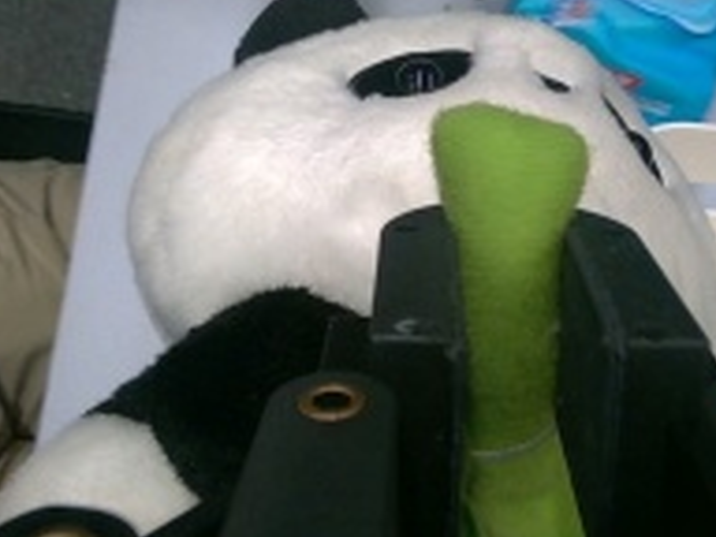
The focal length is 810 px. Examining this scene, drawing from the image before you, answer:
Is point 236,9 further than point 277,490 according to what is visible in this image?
Yes

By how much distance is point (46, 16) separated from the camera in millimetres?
1231

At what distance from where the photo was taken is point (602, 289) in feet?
0.262

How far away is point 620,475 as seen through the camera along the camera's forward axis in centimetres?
7.4

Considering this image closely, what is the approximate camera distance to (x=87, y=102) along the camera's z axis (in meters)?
1.196

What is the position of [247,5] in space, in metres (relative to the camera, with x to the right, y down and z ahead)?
(-0.061, -0.147, 0.450)

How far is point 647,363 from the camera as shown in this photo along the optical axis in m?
0.070

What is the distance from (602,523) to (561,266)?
0.031 metres

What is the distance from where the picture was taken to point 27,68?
120.0cm

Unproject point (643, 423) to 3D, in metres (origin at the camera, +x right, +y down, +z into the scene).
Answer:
(0.026, 0.014, 0.072)

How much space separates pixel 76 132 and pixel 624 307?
60.1 cm

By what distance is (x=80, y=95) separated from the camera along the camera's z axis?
3.925 ft

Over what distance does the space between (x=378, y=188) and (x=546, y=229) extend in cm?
2.9

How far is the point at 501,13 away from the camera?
1.528 feet

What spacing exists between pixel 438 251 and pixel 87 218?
1.109ft

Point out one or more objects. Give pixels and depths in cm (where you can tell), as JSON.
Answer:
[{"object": "green stalk", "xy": [509, 307], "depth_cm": 9.6}, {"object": "panda", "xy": [270, 180]}]
